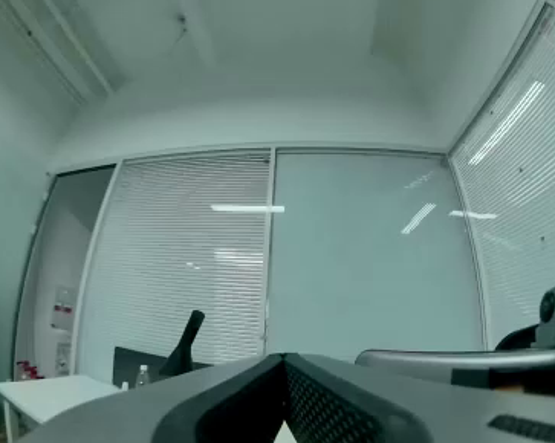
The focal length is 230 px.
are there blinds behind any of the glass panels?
yes, there are
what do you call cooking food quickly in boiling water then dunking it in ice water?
blanching
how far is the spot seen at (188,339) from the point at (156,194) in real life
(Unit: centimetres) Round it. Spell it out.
One hundred fourteen centimetres.
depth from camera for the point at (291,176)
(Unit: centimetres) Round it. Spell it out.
One hundred forty-seven centimetres.
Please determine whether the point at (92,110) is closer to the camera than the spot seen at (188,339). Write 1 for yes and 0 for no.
0
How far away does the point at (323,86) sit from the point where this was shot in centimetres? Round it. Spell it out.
One hundred seventy-eight centimetres.
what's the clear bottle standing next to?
the white table on the left
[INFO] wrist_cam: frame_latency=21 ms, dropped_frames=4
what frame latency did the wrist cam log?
The logged frame latency was 21 ms.
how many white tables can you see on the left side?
There is one white table on the left.
